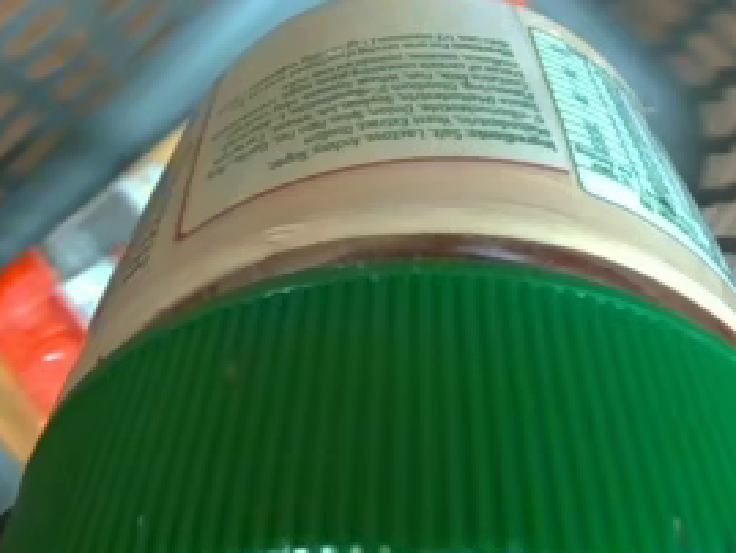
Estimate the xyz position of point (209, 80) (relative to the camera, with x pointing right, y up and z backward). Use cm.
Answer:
(-7.4, 9.2, -41.8)

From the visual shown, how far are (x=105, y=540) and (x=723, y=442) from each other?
4.1 centimetres

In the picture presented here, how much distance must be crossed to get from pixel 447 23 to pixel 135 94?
0.332 m

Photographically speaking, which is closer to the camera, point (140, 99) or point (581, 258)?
point (581, 258)

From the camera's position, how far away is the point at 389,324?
0.061 metres

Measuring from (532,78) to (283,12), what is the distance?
0.349 m

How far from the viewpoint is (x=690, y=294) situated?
0.071 metres

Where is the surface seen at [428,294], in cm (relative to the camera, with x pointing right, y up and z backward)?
(0.4, -0.1, -6.2)

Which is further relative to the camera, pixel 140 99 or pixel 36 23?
pixel 140 99

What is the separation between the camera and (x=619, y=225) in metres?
0.073

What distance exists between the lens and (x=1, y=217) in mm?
397

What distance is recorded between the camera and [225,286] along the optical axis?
6.9cm

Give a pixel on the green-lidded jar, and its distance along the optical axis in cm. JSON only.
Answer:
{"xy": [441, 264], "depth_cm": 6.5}

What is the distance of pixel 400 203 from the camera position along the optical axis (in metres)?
0.070

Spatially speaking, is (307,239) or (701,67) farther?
(701,67)

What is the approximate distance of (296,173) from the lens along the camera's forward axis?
3.03 inches

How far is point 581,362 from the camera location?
0.059m
